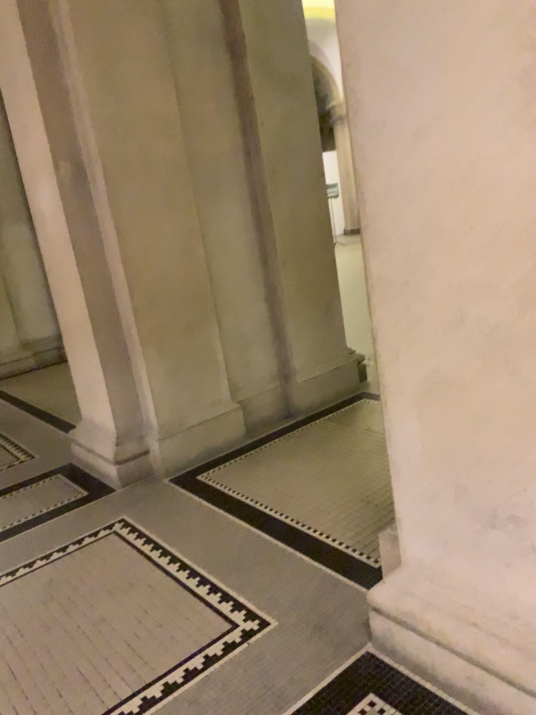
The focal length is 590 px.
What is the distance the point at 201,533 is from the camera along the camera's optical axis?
2787 millimetres

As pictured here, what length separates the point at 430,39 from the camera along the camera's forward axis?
4.28ft

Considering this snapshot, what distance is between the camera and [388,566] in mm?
2082

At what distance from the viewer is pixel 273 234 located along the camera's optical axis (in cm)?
390

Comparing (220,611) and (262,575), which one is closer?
(220,611)

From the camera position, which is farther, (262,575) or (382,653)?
(262,575)

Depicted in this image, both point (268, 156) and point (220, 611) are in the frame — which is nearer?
point (220, 611)

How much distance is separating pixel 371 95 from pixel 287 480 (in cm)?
215

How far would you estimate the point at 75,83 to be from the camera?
120 inches

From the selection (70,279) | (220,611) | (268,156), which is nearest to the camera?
(220,611)

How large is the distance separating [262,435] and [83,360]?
1.22 m

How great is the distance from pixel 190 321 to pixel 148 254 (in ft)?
1.54

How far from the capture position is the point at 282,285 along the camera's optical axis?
3988mm

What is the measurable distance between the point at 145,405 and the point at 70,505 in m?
0.68

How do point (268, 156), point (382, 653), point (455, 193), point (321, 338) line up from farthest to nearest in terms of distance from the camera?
point (321, 338)
point (268, 156)
point (382, 653)
point (455, 193)

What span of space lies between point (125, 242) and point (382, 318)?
2.02m

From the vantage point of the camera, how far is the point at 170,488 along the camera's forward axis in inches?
131

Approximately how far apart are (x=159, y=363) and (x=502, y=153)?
8.12 ft

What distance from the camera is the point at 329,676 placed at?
5.92 ft

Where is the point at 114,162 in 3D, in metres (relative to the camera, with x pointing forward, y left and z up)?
(3.15, 0.81, 0.99)

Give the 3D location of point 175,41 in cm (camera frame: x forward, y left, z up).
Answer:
(340, 52, 176)

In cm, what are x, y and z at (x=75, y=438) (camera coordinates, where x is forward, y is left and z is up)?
(370, 119, -55)

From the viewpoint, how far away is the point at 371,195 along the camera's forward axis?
61.2 inches
